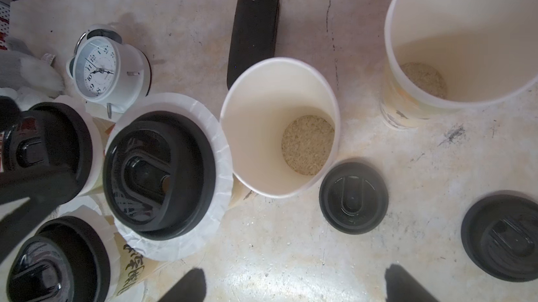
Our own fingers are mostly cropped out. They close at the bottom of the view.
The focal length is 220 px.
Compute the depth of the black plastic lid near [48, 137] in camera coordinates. 18.6 centimeters
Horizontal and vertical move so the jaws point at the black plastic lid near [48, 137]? 21.0 centimeters left and 2.2 centimeters up
